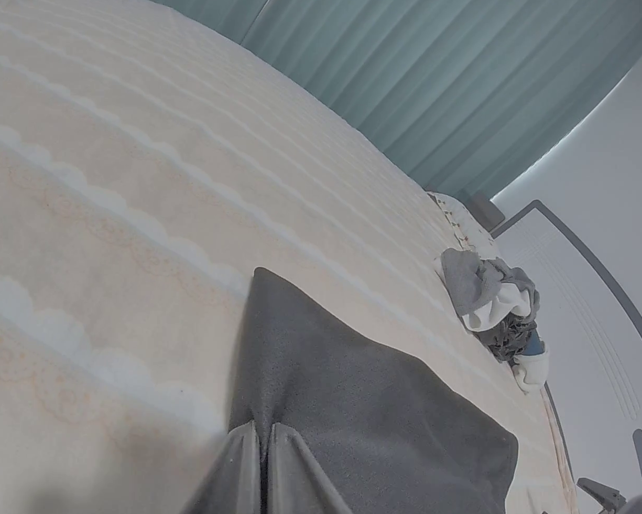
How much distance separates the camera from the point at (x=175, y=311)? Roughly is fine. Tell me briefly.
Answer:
It's roughly 109 millimetres from the lens.
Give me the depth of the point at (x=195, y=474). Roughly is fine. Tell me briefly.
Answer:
The depth is 72 millimetres.
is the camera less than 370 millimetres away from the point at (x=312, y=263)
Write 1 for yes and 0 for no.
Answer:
1
